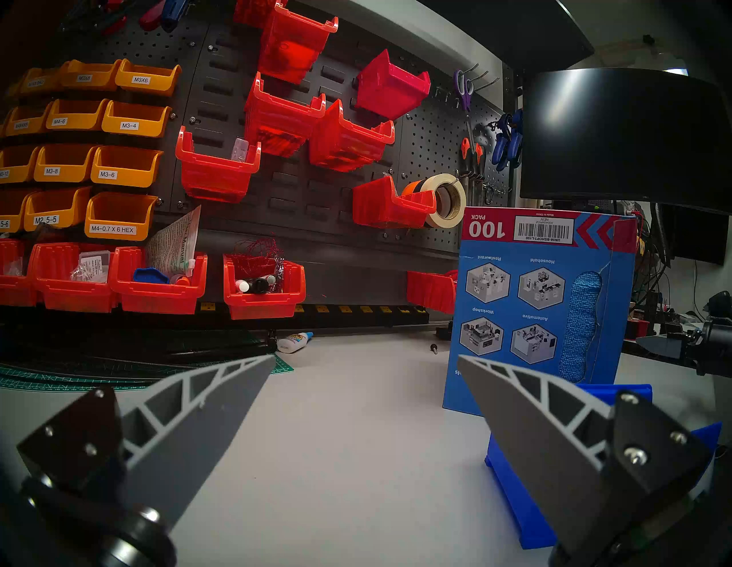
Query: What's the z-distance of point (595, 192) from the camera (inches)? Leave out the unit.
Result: 23.0
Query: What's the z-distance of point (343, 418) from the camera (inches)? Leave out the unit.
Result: 11.3
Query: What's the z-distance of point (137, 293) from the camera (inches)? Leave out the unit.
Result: 10.9
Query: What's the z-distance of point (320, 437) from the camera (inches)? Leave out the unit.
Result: 9.7
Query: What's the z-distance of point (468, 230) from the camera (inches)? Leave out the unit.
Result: 11.8
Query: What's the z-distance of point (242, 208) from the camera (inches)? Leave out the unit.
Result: 19.3
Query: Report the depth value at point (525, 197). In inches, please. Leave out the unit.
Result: 27.5
